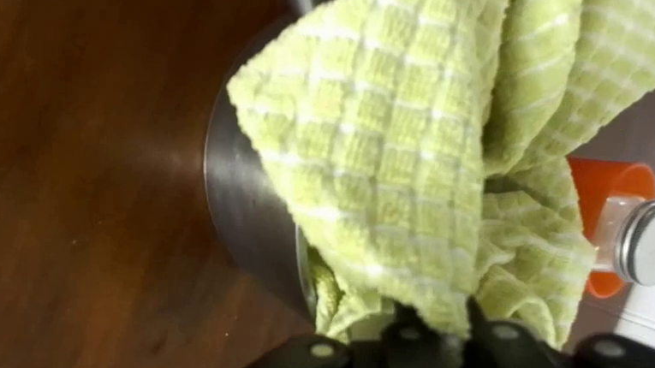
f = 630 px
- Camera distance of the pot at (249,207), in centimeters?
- approx. 23.8 cm
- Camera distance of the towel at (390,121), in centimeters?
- approx. 14.6 cm
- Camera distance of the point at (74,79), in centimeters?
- approx. 21.9 cm
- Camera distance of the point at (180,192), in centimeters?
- approx. 25.6 cm
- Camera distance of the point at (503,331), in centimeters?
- approx. 12.7 cm
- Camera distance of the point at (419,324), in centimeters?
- approx. 13.2 cm
